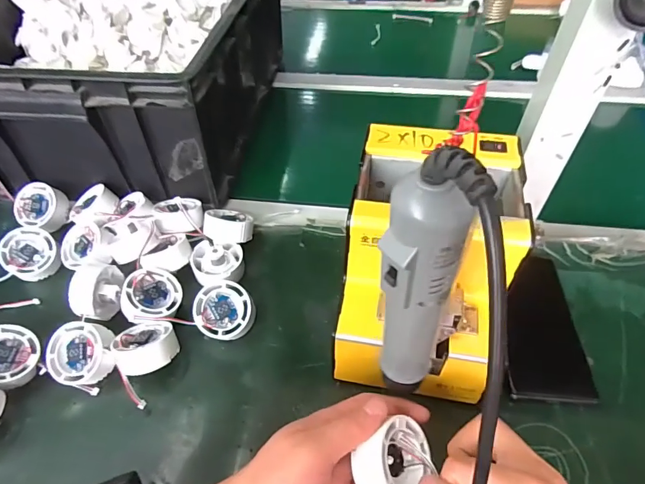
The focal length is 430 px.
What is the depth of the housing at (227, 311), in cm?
41.7
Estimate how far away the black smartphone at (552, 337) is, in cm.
40.4
